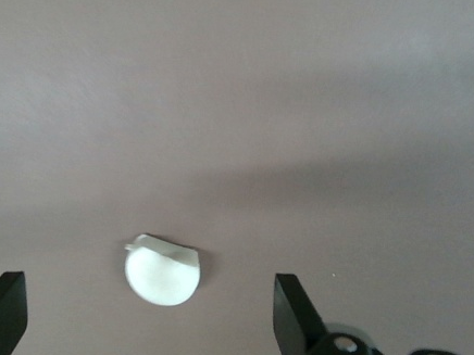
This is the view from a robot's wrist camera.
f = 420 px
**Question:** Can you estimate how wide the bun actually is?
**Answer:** 6.1 cm.

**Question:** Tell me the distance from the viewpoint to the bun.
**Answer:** 33.8 cm.

